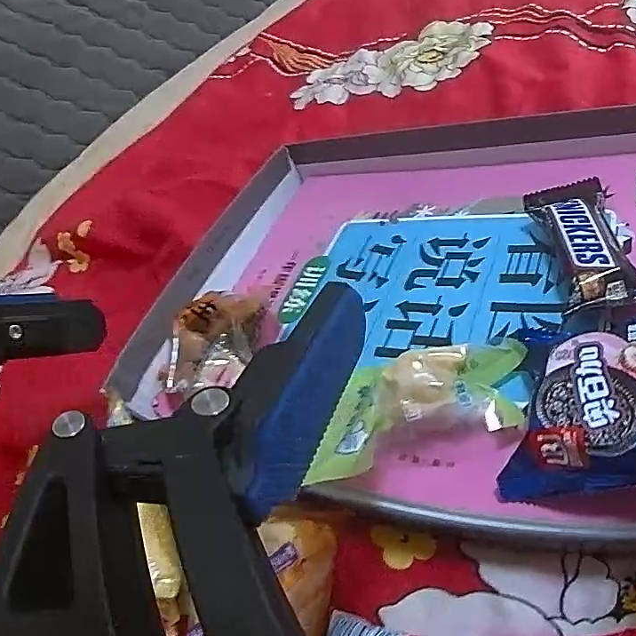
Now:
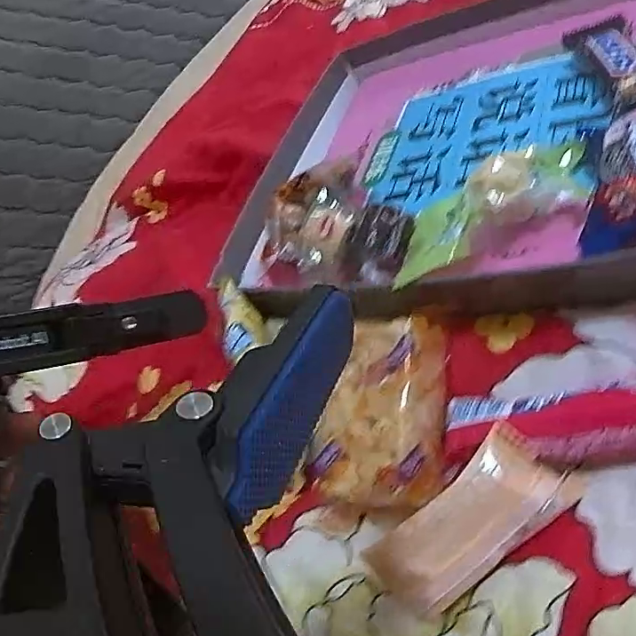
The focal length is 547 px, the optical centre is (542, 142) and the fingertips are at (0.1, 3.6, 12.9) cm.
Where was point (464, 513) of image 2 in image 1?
out of view
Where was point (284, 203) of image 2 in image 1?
[185, 330]
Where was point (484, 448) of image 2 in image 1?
out of view
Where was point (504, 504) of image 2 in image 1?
out of view
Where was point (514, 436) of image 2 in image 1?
out of view
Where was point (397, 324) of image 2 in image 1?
[281, 528]
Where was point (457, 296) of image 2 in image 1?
[351, 507]
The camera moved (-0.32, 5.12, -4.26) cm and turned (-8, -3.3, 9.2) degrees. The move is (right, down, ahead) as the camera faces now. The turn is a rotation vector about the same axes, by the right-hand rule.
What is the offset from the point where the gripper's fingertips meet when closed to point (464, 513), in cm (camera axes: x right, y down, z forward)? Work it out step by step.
Match in image 1: out of view, so can't triangulate
Depth by eye ≈ 14.2 cm
Right of the camera ≈ -2.5 cm
Down from the camera ≈ 11.7 cm
Offset = (right, down, depth) - fingertips = (-2.5, 11.7, 14.2) - (0.1, 3.6, 12.9) = (-2.6, 8.1, 1.3) cm
Is that point where the fingertips would close? no
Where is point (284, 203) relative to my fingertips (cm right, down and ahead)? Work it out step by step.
Match in image 1: (185, 330)
Lens distortion: too large to triangulate
Depth by eye ≈ 27.4 cm
Right of the camera ≈ -14.1 cm
Down from the camera ≈ 3.4 cm
Offset = (right, down, depth) - fingertips = (-14.1, 3.4, 27.4) - (0.1, 3.6, 12.9) = (-14.2, -0.2, 14.5) cm
Is that point where the fingertips would close? no
